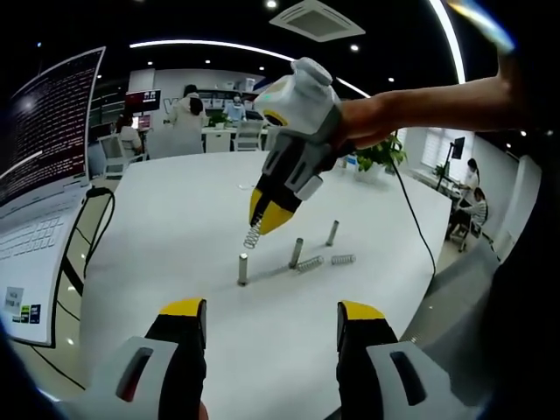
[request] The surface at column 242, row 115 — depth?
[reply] 3960 millimeters
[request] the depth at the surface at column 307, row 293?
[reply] 272 millimeters
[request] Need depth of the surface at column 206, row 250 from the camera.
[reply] 327 millimeters
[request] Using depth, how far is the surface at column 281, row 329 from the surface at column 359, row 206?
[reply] 517 millimeters
